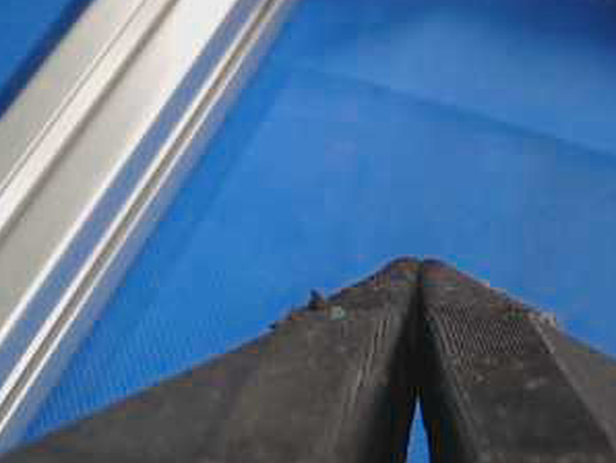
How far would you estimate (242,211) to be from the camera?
0.281 meters

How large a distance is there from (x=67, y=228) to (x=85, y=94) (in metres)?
0.038

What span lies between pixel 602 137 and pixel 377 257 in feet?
0.201

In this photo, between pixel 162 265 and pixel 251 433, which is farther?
pixel 162 265

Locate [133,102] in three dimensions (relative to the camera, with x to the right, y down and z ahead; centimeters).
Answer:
(-3.6, -2.7, 27.5)

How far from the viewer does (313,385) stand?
0.098m

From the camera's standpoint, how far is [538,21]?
12.43 inches

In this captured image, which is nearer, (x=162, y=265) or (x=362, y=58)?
(x=162, y=265)

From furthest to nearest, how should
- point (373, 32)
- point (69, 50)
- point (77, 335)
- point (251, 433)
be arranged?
point (373, 32), point (69, 50), point (77, 335), point (251, 433)

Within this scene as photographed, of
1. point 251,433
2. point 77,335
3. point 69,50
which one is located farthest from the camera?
point 69,50

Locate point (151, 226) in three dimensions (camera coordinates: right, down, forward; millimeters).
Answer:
(-32, -1, 277)

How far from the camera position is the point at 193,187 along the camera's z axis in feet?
0.937

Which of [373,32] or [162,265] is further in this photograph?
[373,32]

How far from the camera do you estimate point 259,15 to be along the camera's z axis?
310mm

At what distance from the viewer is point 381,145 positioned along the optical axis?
29.2 cm

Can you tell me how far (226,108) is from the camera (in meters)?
0.298

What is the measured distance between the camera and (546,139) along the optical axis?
292 millimetres

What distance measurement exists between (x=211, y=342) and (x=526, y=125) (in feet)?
0.292

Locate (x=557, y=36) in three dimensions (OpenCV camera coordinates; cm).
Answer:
(6.0, -4.7, 31.2)

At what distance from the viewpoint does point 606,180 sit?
283mm

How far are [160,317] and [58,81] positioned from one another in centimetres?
5.5

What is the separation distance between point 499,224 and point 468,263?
0.013 m
